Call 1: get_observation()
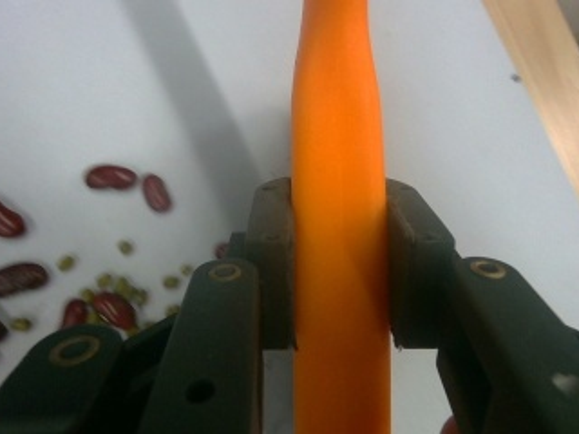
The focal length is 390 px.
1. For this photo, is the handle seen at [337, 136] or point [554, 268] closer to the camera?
The handle seen at [337, 136] is closer.
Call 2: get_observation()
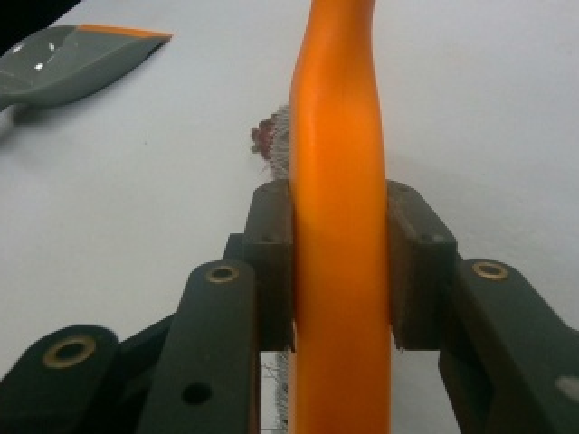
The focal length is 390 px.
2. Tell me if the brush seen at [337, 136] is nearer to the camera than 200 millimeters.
Yes.
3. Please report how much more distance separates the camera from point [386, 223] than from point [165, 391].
That's about 37 millimeters.
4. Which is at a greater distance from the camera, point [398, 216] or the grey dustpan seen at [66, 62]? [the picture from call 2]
Farther: the grey dustpan seen at [66, 62]
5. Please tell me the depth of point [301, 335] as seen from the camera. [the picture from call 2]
It's about 85 millimeters away.
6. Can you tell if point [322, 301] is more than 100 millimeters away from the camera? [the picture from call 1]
No.
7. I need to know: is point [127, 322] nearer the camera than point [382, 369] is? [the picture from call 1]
No.
